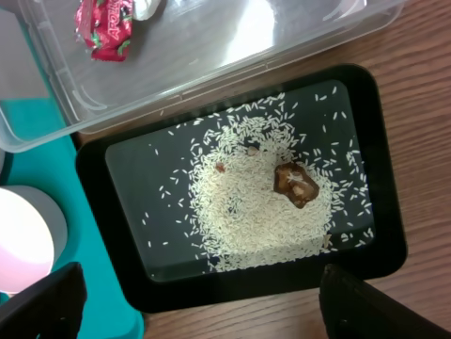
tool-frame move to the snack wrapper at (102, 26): left: 8.0 centimetres, up: 7.3 centimetres and forward: 19.7 centimetres
